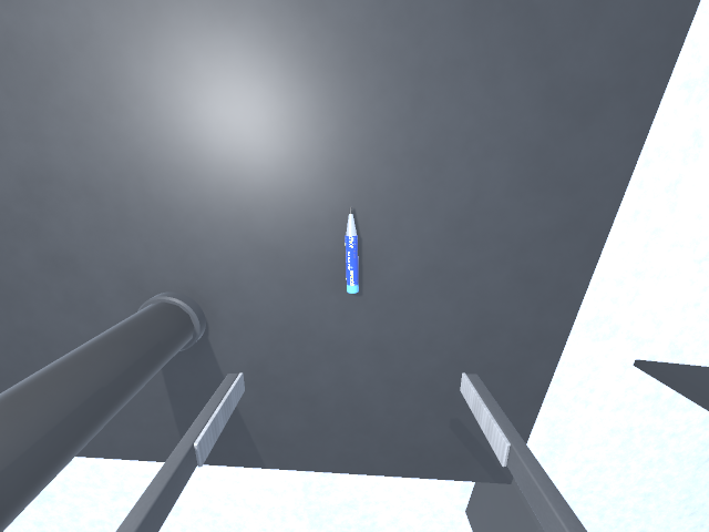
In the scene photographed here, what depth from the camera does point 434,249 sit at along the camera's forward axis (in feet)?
1.269

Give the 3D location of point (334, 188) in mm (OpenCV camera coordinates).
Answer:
(-28, -104, 359)

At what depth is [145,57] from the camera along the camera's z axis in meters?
0.311

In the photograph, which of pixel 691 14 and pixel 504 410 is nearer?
pixel 691 14

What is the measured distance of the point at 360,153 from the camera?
1.140 feet

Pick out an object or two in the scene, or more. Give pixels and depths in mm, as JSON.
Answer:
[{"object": "marker", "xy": [351, 256], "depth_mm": 367}]

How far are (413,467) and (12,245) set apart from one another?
724 millimetres

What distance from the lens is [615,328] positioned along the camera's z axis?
139.2cm

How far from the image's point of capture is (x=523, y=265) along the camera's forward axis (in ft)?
1.306

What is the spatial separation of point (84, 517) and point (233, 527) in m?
0.893

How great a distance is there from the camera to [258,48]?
0.312 metres

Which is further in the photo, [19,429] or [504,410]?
[504,410]

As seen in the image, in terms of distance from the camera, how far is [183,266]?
0.381 meters

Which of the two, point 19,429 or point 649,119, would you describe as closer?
point 19,429

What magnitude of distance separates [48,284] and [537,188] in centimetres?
70.7

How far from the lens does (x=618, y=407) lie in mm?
1537

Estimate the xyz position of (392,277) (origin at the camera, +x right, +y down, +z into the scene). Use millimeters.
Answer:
(57, 17, 396)

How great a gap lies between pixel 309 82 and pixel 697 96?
1.735 m
